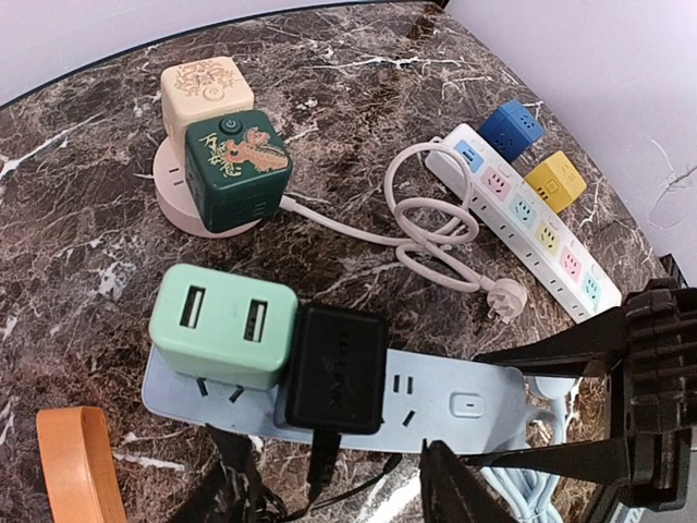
[request] If the gripper were to line up with the plug at (221, 326), would it shift left or right?
[reply] left
[request] If the gripper were to line up with the blue socket cube at (512, 130), would it shift left or right?
[reply] right
[request] After going 50cm forward, am I still short of the blue socket cube at (512, 130)?
[reply] no
[request] In its own camera frame, must the tool tip rise or drop to point straight at the plug at (221, 326)?
[reply] up
